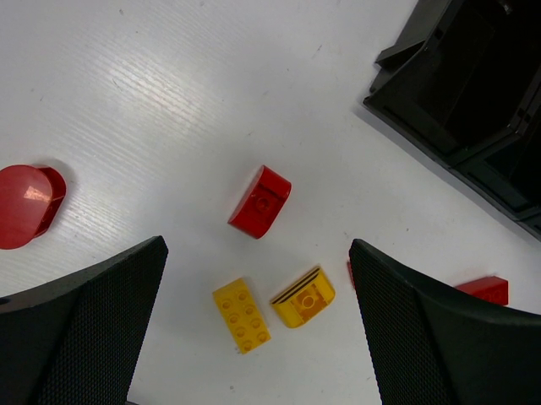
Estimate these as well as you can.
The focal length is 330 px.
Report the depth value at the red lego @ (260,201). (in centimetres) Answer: 29.4 cm
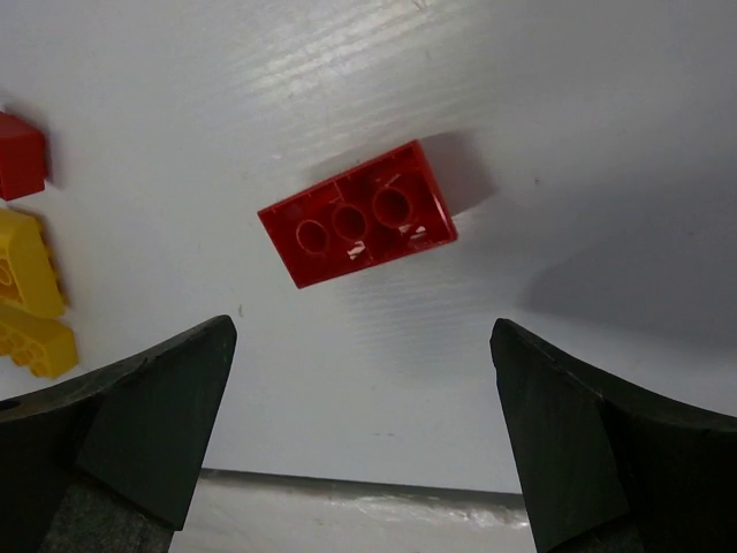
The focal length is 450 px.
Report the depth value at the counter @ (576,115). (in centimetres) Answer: 12.7 cm
